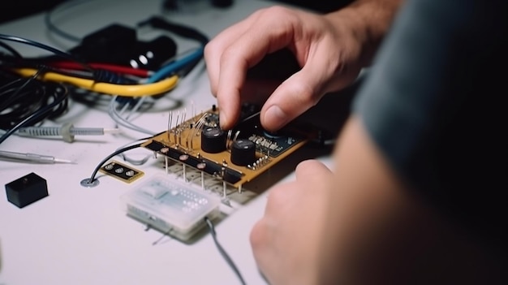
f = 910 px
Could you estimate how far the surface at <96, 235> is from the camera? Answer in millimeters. About 640 millimeters from the camera.
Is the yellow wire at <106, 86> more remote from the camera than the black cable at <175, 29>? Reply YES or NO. NO.
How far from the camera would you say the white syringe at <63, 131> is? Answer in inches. 29.2 inches or so.
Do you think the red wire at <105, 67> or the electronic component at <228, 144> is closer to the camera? The nearer one is the electronic component.
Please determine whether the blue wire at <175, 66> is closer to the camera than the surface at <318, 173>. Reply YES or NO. NO.
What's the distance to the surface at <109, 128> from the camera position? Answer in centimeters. The surface at <109, 128> sits about 76.7 centimeters away.
